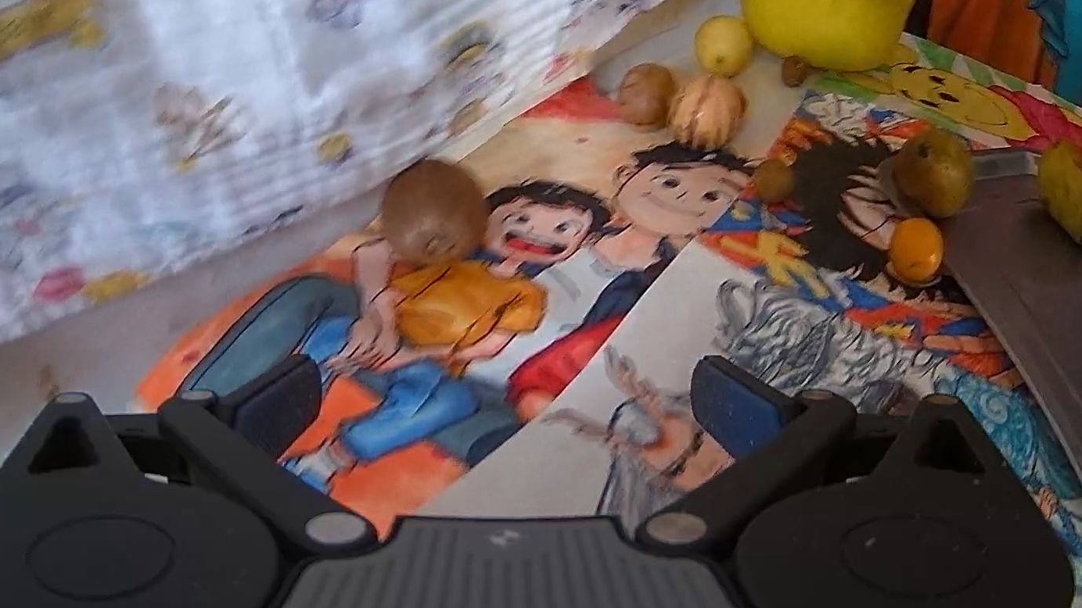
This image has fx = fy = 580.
Which half of the picture (right or left) would you mask so that the part of the metal tray at (1003, 243) stays visible? -> Left.
Which side edge of the image is the small orange at (916, 250) not nearer to than the round brown kiwi fruit at (433, 211), right or left? -> Left.
Suppose the small orange at (916, 250) and a cup placed at the exact middle of the image trade positions. Which way does the small orange at (916, 250) travel, left or right? -> Left.
If you stood in front of the camera looking at it, would the metal tray at (1003, 243) be on your left? -> Yes.
